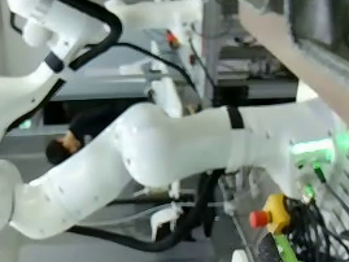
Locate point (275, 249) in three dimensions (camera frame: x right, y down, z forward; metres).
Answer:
(0.030, 0.034, 0.132)

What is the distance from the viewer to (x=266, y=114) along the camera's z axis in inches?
34.28

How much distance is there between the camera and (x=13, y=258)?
149.57 inches

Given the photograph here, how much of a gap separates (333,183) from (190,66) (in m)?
1.371

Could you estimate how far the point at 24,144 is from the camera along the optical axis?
5147 mm

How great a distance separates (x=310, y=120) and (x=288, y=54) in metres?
0.198

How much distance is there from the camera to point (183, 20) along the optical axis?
187.0 cm

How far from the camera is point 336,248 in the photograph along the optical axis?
0.844 metres

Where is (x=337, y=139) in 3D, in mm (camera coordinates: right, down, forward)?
(298, 15, 831)

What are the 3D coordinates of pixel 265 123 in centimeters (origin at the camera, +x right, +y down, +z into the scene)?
(16.6, -1.3, 85.6)

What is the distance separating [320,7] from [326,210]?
0.491 metres

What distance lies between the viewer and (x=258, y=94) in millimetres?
2107

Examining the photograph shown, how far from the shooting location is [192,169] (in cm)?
81.9

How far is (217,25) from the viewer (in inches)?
70.87

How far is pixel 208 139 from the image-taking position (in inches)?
32.42
